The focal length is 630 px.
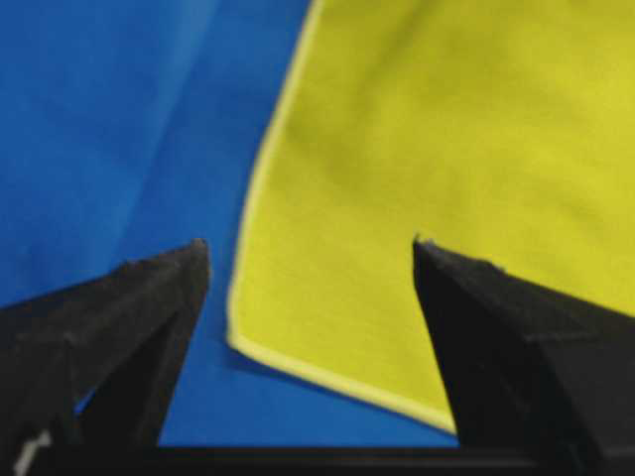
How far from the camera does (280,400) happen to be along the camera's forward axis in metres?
0.258

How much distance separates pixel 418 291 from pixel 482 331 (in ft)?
0.150

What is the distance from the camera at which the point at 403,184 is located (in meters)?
0.293

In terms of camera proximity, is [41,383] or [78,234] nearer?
[41,383]

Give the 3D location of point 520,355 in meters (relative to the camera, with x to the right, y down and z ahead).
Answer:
(0.033, 0.019, 0.097)

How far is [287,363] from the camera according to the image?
264 millimetres

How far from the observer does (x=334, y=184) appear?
0.294 metres

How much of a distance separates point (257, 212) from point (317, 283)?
43mm

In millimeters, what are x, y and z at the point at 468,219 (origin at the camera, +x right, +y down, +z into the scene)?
(73, -6, 285)

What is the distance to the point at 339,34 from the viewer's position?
32.9 centimetres

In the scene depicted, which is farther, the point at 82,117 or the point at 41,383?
the point at 82,117

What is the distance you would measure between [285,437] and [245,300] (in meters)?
0.059

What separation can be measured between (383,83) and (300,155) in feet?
0.193

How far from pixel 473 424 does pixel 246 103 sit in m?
0.222

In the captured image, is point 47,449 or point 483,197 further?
point 483,197

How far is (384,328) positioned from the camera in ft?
0.892

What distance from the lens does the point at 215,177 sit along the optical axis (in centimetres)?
29.5

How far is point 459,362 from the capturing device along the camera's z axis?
0.442 feet

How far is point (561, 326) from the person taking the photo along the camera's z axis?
3.88 inches

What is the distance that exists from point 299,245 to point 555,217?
0.116 meters

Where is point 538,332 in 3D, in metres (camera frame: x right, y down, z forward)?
(0.036, 0.015, 0.097)
